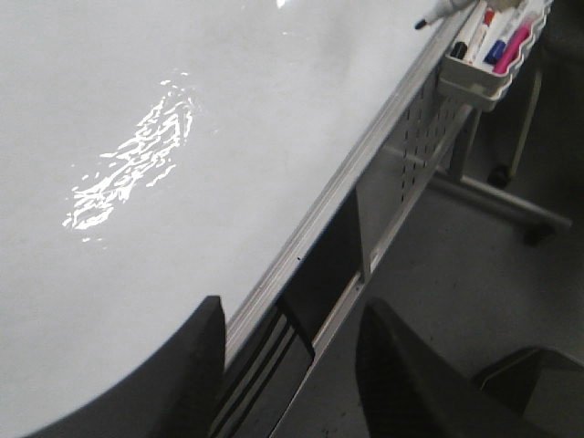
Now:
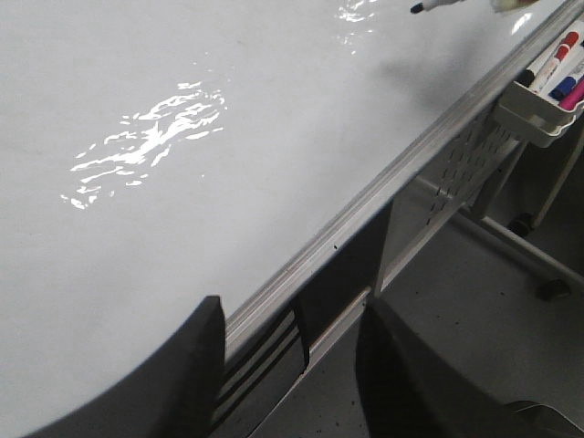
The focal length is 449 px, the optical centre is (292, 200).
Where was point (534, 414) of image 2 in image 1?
[540, 355]
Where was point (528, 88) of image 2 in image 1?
[462, 59]
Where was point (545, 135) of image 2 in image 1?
[487, 101]
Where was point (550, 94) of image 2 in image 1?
[484, 61]
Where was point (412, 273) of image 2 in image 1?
[404, 245]
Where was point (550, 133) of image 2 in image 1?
[492, 97]
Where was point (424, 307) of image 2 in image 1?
[422, 275]
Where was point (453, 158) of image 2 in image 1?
[409, 137]
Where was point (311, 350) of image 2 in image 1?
[314, 343]
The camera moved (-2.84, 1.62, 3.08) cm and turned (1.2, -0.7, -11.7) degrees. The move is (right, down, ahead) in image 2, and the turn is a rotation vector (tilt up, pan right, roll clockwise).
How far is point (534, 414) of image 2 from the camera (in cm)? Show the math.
Same point in image 1: (540, 355)
Lens distortion: small
Corrected for the turn = (540, 355) rotated by (-1.2, 0.7, 11.7) degrees = (511, 415)
Shift in x = 511 - 534 = -23 px
Pixels from centre = 511 - 292 = 219 px
Depth = (focal length * move right - pixels from centre * move ahead) / shift = (449 * (-2.84) - 219 * 3.08) / (-23) = (-1275.16 - 674.52) / (-23) = -1949.68 / (-23) = 84.8 cm
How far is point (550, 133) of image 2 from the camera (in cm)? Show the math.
Same point in image 1: (492, 97)
Lens distortion: small
Corrected for the turn = (492, 97) rotated by (-1.2, 0.7, 11.7) degrees = (514, 149)
Shift in x = 514 - 550 = -36 px
Pixels from centre = 514 - 292 = 222 px
Depth = (focal length * move right - pixels from centre * move ahead) / shift = (449 * (-2.84) - 222 * 3.08) / (-36) = (-1275.16 - 683.76) / (-36) = -1958.92 / (-36) = 54.4 cm
